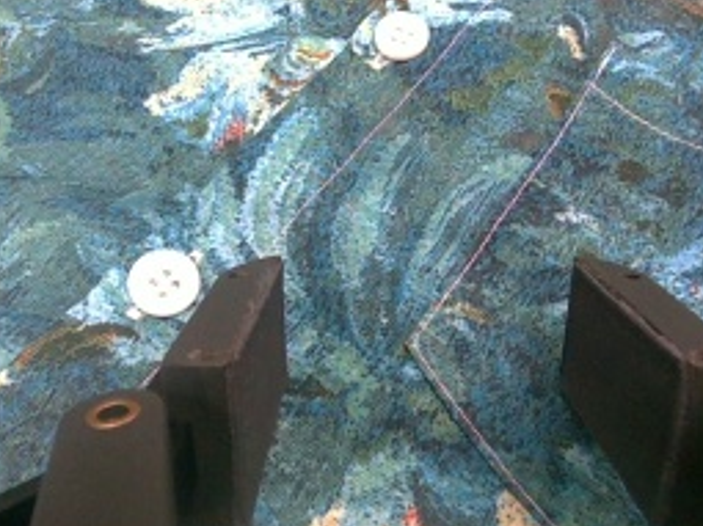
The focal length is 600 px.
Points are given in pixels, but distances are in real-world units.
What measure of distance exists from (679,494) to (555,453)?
22mm

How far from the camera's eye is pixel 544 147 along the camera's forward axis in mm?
101

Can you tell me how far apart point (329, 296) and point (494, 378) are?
28 mm

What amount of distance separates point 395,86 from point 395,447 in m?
0.063

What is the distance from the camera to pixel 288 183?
0.102 metres

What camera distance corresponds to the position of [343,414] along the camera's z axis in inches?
3.33

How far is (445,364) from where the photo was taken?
3.41 inches

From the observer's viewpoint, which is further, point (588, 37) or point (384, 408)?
point (588, 37)

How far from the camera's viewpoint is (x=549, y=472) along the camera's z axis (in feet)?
0.257

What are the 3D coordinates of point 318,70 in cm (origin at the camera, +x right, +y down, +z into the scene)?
(-0.6, -3.6, 11.2)

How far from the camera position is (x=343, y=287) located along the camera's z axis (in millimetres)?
93

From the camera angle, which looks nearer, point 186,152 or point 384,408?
point 384,408

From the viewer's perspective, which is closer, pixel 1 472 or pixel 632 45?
pixel 1 472

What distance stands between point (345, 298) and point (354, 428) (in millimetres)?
20

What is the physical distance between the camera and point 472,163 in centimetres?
10.0

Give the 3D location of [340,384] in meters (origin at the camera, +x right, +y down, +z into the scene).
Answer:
(-0.002, 0.018, 0.086)

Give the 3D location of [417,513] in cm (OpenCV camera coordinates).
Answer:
(0.9, 3.4, 7.9)

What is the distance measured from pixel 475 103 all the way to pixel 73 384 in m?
0.081

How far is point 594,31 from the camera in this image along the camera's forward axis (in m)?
0.110

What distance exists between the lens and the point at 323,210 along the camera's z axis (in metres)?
0.099
